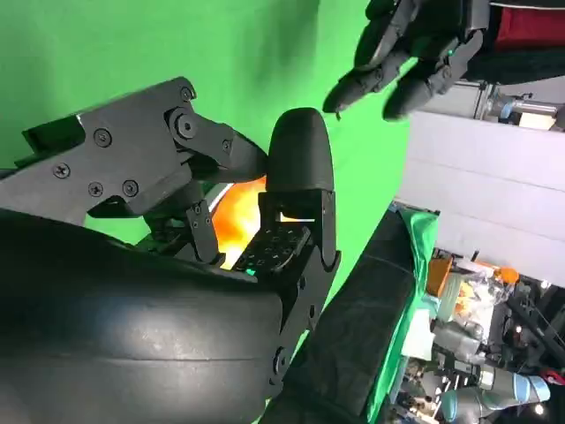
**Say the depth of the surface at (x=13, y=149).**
Maybe 16 cm.

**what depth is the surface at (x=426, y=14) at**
25 cm or so.

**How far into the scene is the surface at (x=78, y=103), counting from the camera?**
Depth: 18 cm.

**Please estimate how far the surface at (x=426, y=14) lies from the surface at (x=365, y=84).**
It comes to 7 cm.

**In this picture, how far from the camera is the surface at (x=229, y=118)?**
27 cm.

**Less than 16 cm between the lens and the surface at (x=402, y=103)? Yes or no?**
no

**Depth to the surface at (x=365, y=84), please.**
Estimated at 25 cm.

